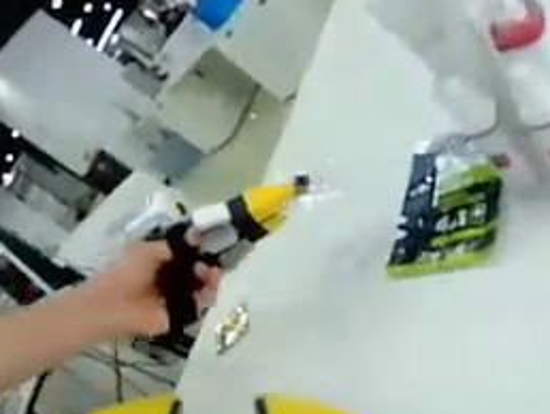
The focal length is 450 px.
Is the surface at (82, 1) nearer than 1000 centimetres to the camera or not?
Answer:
yes
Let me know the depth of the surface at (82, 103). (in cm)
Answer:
Roughly 424.2 centimetres.
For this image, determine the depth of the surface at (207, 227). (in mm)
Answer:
Around 398 millimetres.
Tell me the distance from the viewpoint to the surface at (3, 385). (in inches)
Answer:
12.3 inches, roughly.
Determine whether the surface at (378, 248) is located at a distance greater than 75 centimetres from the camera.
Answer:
no
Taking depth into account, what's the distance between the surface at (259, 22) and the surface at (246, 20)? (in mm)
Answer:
My estimate is 83 millimetres.
